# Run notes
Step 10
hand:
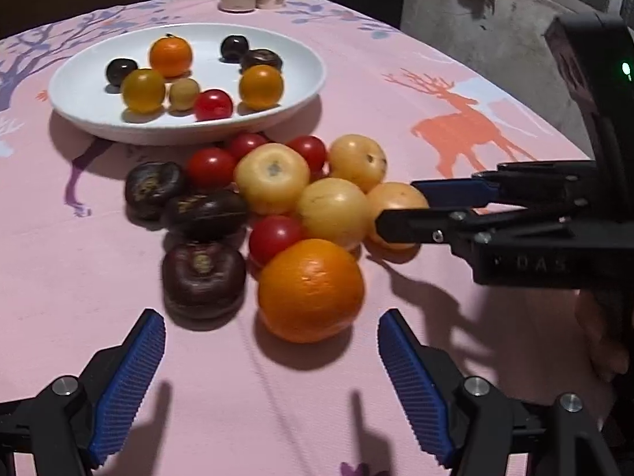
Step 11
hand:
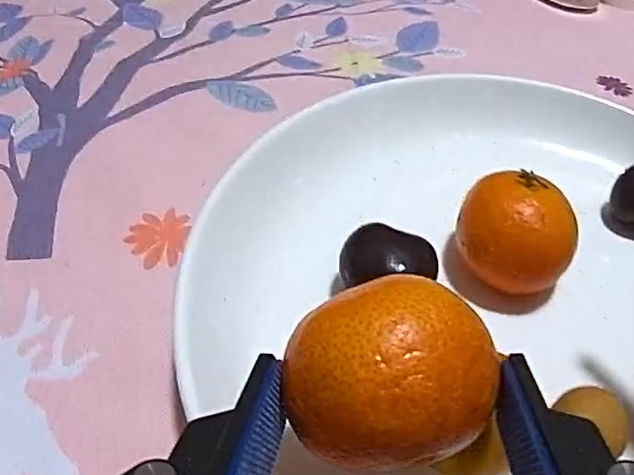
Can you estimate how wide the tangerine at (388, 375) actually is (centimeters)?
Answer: Just about 4.3 centimeters.
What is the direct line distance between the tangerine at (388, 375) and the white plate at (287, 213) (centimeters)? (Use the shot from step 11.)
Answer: It's about 12.3 centimeters.
